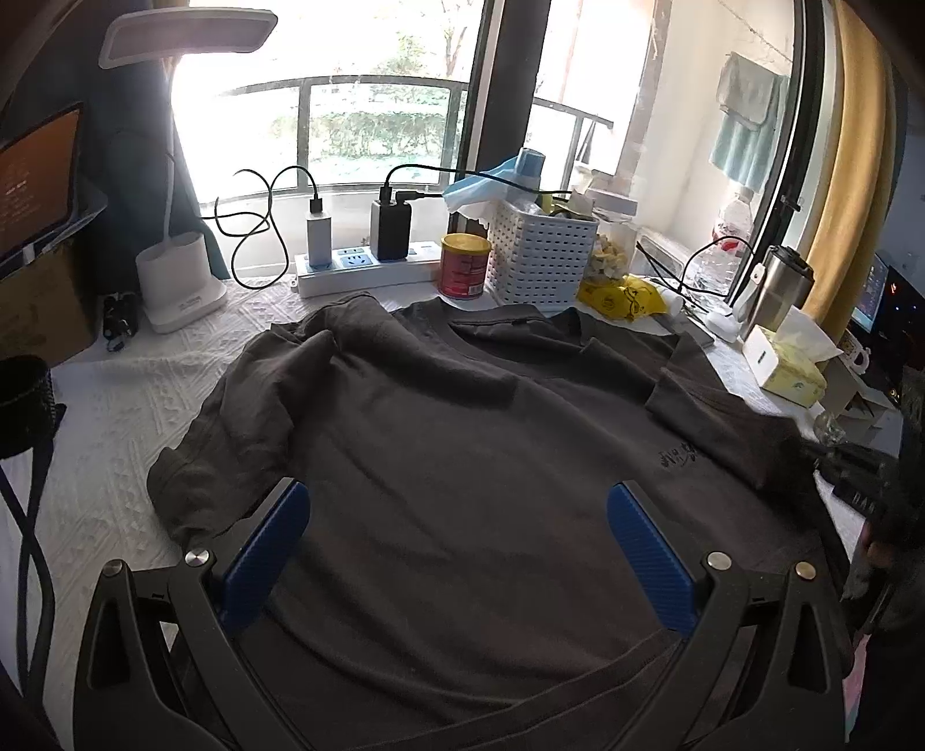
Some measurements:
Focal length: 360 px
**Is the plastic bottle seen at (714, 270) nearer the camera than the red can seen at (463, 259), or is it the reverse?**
The red can.

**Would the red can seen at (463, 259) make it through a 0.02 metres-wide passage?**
No.

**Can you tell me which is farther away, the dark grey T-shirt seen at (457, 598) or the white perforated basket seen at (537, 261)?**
The white perforated basket.

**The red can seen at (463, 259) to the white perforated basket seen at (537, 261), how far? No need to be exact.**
8 centimetres.

